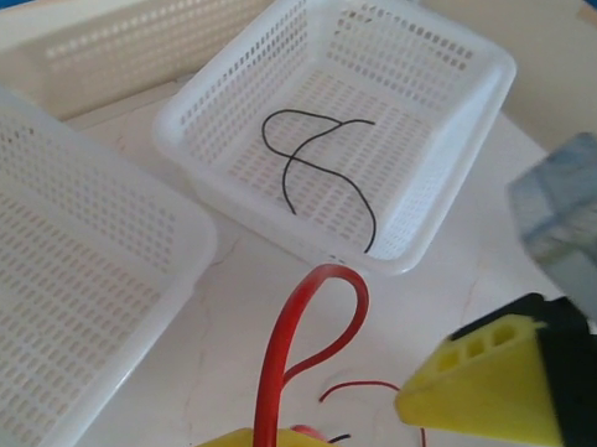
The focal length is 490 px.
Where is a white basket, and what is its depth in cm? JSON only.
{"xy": [339, 48], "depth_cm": 62.1}
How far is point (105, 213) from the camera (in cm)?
45.2
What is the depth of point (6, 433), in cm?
39.4
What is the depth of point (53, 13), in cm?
48.2
